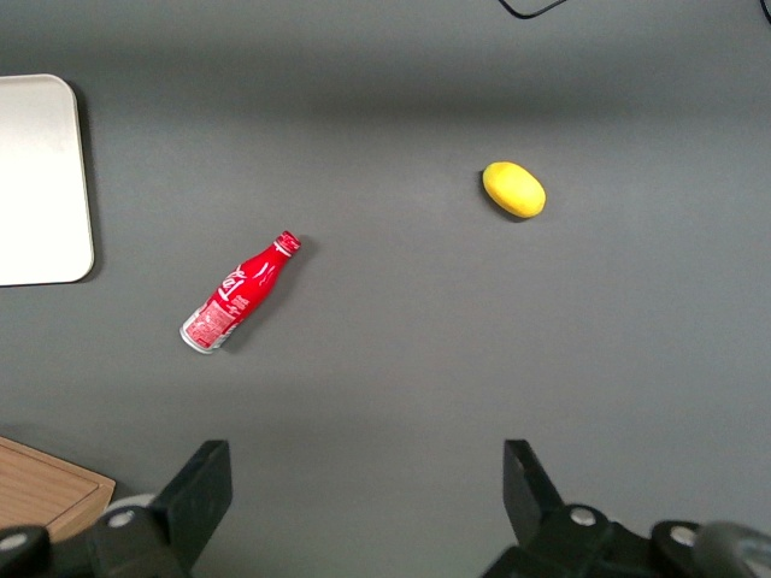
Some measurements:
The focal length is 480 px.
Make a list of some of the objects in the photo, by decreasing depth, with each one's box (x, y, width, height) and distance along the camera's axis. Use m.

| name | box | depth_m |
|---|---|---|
| red bottle | [179, 231, 122, 123] | 0.542 |
| yellow lemon | [482, 161, 64, 57] | 0.537 |

